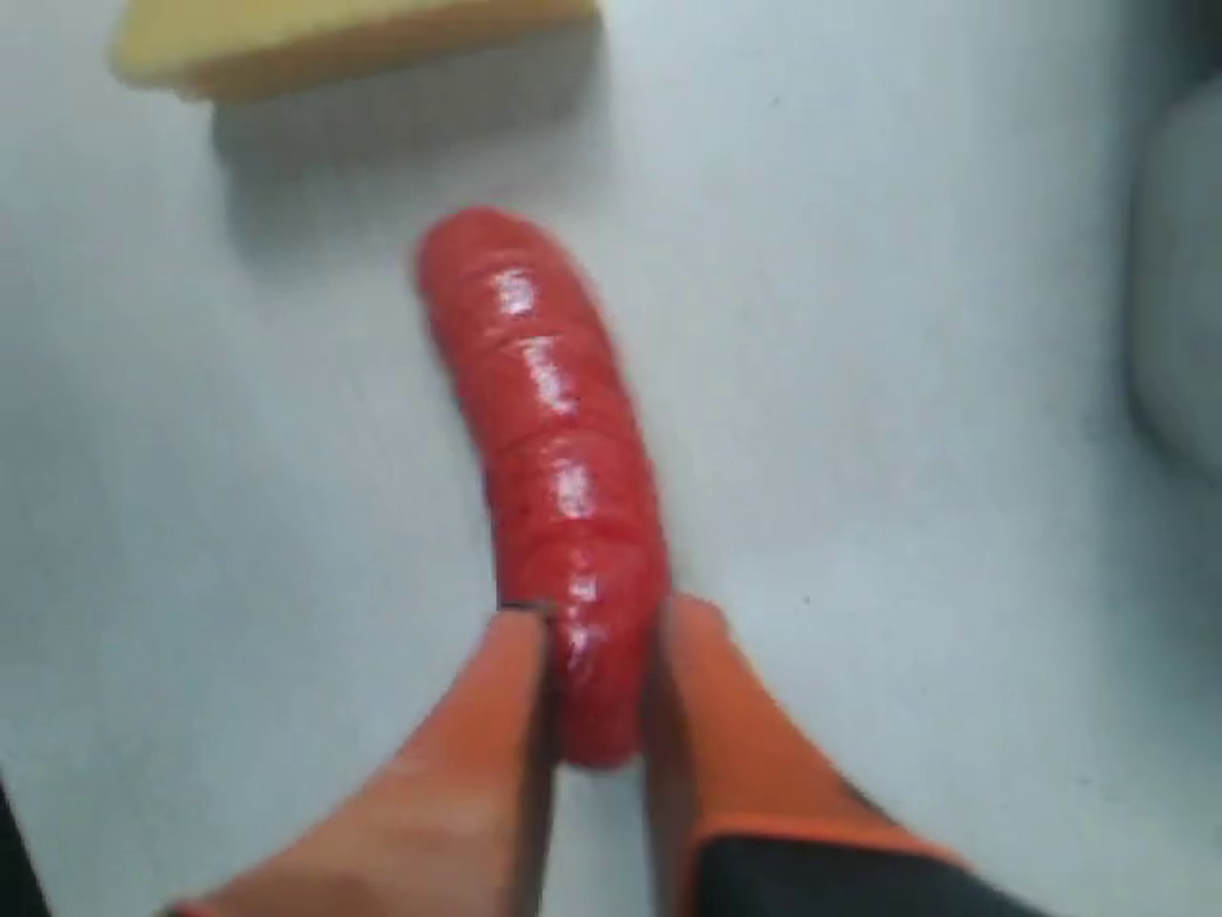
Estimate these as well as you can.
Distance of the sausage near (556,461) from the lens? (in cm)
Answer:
14.3 cm
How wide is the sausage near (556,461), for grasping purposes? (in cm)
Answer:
2.7 cm
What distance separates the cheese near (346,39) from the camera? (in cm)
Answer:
14.0 cm
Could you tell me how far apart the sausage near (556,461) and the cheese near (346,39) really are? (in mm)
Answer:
70 mm
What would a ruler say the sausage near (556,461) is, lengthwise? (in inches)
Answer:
3.7 in
